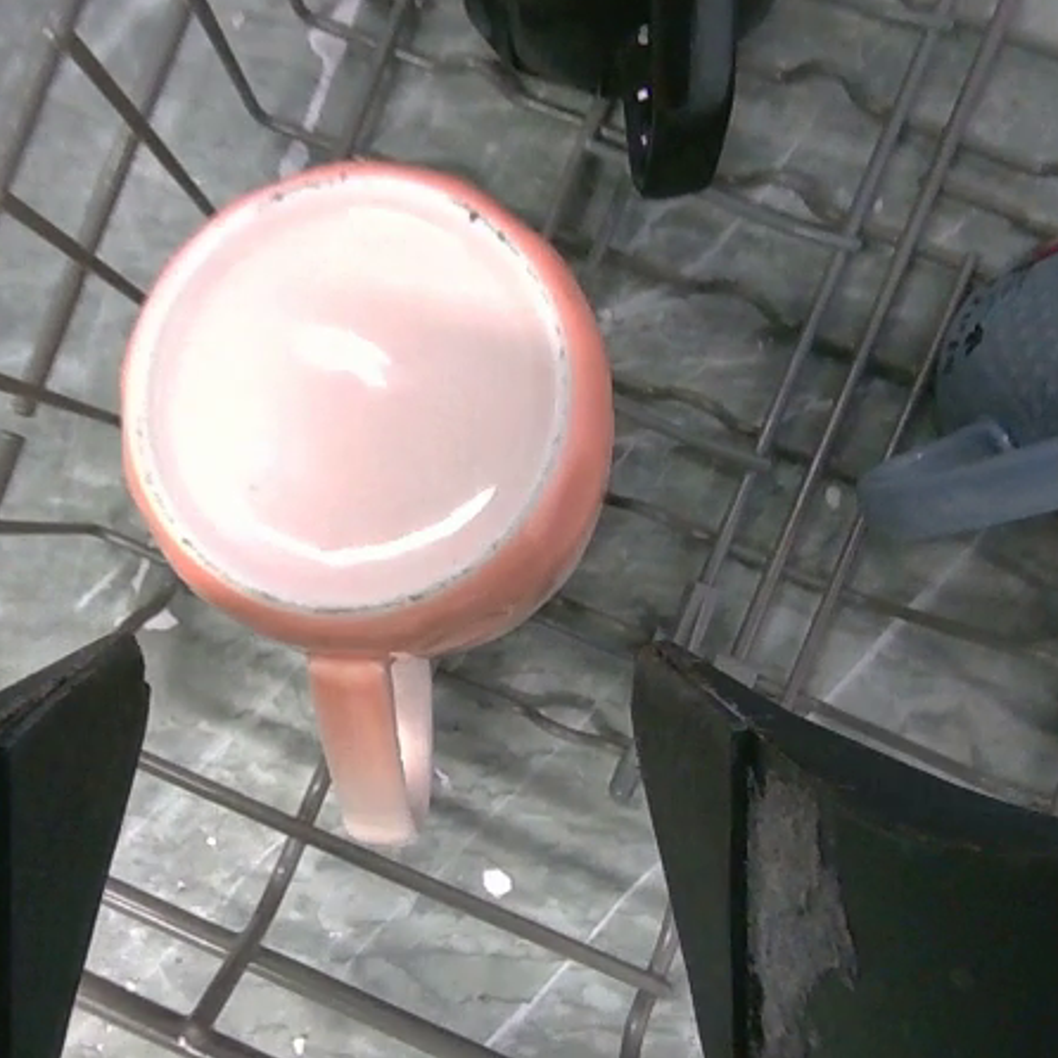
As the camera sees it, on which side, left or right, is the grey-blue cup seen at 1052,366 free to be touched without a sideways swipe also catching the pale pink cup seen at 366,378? right
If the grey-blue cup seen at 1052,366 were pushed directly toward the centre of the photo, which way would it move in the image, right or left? left
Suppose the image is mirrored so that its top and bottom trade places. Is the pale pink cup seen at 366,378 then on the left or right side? left
